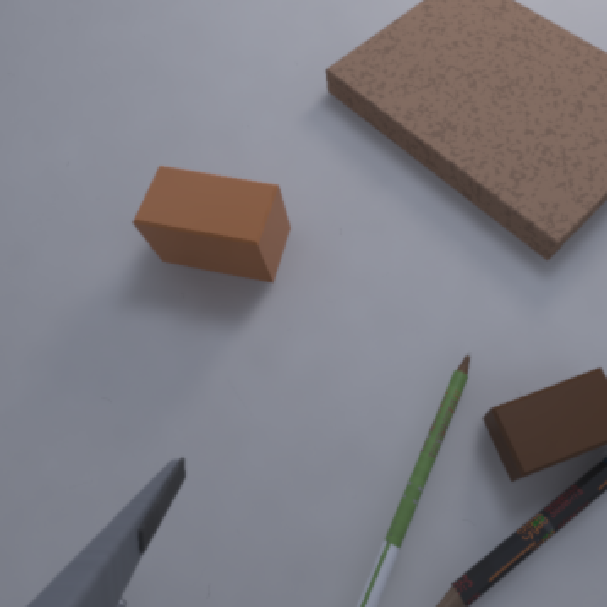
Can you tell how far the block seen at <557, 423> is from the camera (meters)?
0.219
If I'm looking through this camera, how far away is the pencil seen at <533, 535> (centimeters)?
21.9
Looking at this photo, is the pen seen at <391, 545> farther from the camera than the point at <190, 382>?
no
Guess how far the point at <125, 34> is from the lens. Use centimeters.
37.1
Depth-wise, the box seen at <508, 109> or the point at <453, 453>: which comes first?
point at <453, 453>
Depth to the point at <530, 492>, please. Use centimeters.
23.2
